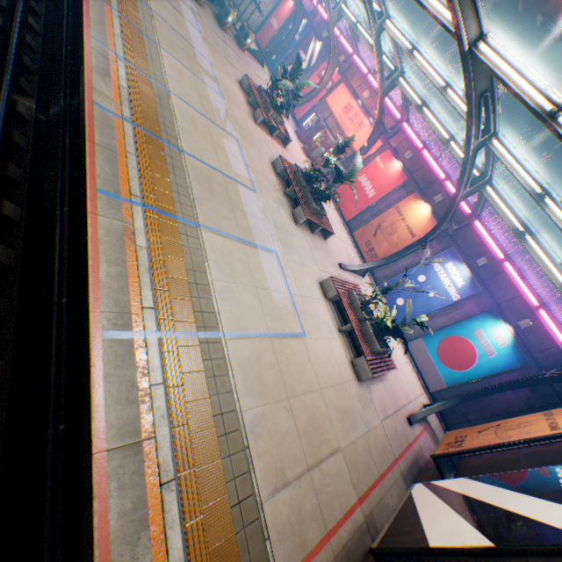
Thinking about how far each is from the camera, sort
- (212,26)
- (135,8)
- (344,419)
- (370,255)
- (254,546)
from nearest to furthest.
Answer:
(254,546)
(344,419)
(135,8)
(370,255)
(212,26)

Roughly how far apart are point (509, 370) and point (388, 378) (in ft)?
18.7

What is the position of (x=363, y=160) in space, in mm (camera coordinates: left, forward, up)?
(-5396, 18469, 7936)

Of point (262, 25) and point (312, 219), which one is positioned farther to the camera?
point (262, 25)

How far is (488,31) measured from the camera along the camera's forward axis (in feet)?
66.0

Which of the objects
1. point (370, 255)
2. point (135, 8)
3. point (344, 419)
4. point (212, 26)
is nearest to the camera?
point (344, 419)

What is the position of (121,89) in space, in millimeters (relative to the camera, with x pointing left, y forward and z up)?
(4420, 7793, 5321)

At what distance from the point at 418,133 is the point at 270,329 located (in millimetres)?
16144

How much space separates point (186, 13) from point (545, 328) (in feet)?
77.8

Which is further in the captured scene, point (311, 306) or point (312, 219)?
point (312, 219)

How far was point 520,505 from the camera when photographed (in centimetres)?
440

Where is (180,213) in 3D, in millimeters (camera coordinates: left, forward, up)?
(2531, 7074, 1691)

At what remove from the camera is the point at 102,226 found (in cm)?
526

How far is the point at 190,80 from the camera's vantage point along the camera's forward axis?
11625 mm

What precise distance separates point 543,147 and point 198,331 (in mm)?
40163

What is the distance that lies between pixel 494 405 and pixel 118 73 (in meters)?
19.0

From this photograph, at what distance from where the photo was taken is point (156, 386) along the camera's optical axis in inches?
179

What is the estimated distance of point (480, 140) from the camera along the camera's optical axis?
333 inches

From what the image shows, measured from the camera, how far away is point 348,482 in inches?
268

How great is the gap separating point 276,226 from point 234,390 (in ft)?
22.3

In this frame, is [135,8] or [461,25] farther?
[135,8]

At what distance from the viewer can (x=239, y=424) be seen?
536cm

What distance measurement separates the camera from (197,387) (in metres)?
5.08
